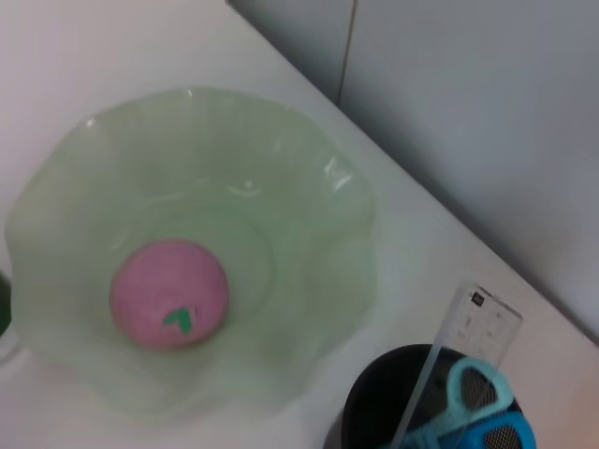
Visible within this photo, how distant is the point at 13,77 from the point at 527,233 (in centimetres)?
40.8

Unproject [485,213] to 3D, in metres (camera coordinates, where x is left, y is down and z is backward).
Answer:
(-0.132, -0.009, -0.418)

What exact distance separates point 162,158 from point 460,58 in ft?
0.68

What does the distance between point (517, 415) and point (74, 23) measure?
45.3 centimetres

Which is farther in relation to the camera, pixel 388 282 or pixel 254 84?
pixel 254 84

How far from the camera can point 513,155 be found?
0.37 m

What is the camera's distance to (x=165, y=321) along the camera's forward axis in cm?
31.7

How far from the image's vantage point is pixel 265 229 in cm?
40.1

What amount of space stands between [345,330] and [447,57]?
18.8 cm

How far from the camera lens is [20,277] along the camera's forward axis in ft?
1.04

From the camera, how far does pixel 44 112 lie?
0.44m

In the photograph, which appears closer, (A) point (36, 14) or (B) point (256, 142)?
(B) point (256, 142)

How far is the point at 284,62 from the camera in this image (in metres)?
0.48

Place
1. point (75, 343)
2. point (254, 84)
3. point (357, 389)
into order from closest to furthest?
point (357, 389)
point (75, 343)
point (254, 84)

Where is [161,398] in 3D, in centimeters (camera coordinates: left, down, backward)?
(8.6, 10.3, -34.2)

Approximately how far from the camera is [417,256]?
0.40 meters

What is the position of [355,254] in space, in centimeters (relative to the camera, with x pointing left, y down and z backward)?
(-3.3, 1.9, -37.6)

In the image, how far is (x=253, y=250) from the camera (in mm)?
394

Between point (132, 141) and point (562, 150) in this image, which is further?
point (132, 141)

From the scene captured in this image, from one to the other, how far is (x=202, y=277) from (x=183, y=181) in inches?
4.11

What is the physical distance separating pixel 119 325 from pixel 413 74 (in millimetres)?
256

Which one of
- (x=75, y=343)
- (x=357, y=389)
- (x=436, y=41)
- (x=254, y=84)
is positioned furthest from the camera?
(x=254, y=84)

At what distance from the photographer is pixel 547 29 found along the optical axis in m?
0.30
